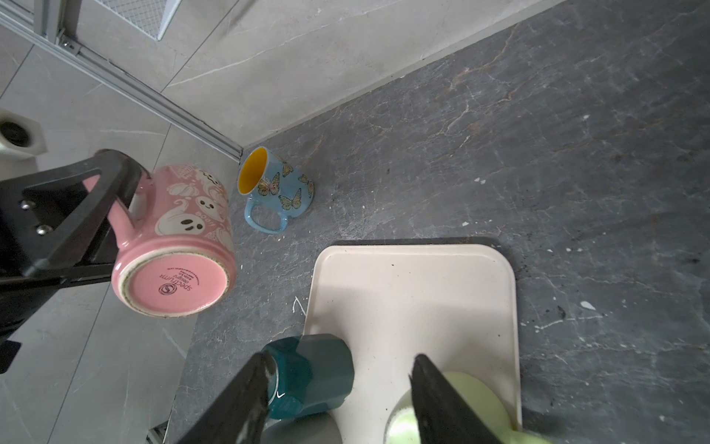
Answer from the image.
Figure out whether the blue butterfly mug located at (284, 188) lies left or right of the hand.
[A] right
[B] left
B
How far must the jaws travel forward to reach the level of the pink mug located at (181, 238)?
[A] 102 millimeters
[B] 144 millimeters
A
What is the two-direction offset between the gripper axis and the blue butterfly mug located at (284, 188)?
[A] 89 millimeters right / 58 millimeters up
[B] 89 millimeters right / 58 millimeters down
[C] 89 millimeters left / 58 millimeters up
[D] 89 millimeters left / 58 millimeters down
D
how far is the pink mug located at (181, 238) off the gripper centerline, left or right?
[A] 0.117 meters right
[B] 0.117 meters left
B
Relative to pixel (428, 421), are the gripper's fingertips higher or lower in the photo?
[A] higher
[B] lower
A
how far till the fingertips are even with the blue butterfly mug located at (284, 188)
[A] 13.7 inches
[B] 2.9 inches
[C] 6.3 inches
A
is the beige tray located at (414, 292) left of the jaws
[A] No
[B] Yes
A
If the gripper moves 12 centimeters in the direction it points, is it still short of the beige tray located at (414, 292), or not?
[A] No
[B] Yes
B
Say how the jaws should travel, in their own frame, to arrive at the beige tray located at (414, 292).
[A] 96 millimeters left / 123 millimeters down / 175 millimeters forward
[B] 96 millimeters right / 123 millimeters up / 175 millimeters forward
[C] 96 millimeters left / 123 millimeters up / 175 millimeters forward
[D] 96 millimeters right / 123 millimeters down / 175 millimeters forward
D
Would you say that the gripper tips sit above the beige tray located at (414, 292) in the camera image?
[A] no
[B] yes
A
